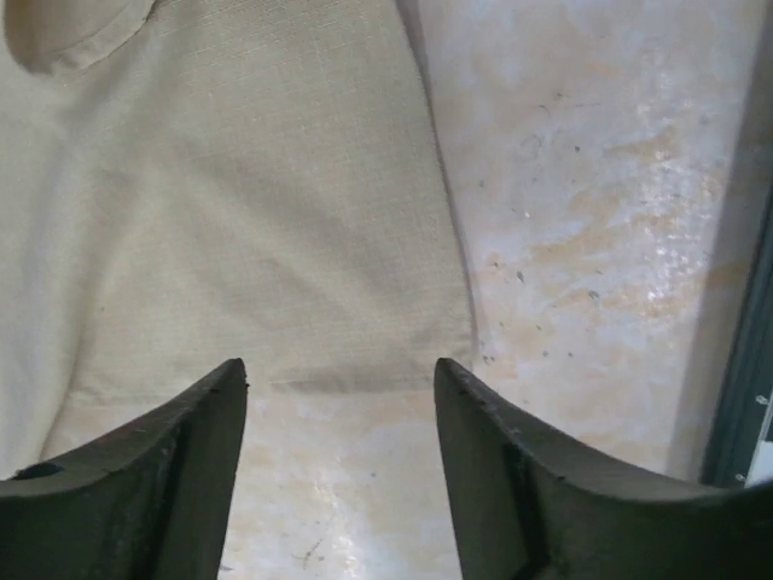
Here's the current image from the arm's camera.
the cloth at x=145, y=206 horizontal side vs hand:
Left
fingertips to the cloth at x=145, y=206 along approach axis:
11.2 cm
